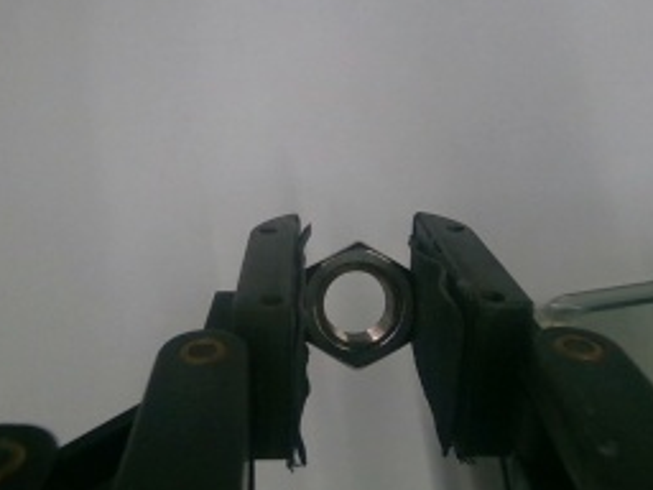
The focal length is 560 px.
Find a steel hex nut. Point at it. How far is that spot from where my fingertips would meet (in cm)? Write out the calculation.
Where the fingertips would meet: at (351, 267), depth: about 11.2 cm
Steel hex nut: at (358, 348), depth: about 9.1 cm
Forward = object depth - fingertip depth = 9.1 - 11.2 = -2.1 cm
Right of the fingertips: about -0.1 cm
Down from the fingertips: about 1.2 cm
Straight-line distance = sqrt(forward^2 + right^2 + down^2) = sqrt((-2.1)^2 + (-0.1)^2 + 1.2^2) = 2.4 cm
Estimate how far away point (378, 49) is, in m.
0.15
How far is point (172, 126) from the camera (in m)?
0.15
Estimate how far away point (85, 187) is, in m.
0.15
